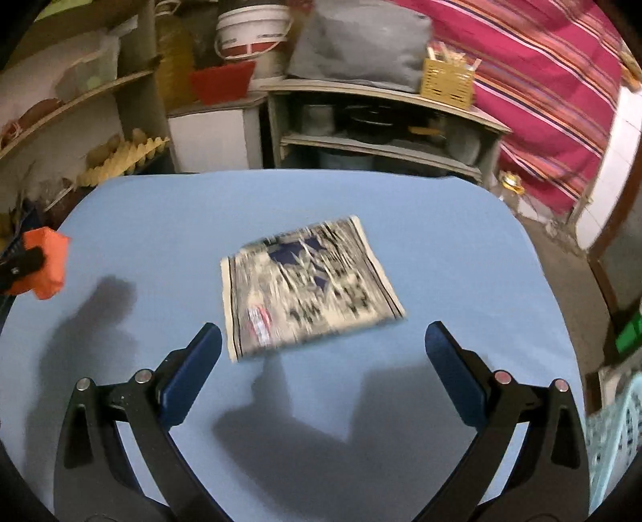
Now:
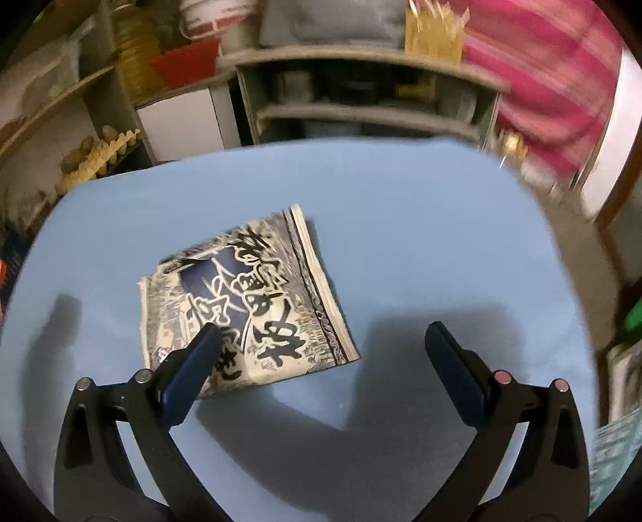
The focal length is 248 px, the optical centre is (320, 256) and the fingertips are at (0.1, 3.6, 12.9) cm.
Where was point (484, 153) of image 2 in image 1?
[482, 189]
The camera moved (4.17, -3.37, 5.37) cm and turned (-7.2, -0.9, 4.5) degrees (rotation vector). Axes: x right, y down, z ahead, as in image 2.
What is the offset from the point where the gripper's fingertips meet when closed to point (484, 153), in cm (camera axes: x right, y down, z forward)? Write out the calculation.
In image 1: (482, 189)
Lens distortion: too large to triangulate
Depth by eye ~ 22.4 cm
Right of the camera ~ 19.1 cm
Down from the camera ~ -11.9 cm
Offset = (right, down, depth) - fingertips = (19.1, -11.9, 22.4) - (0.1, 3.6, 12.9) = (19.0, -15.5, 9.5) cm
Would the fingertips close on that exact spot? no
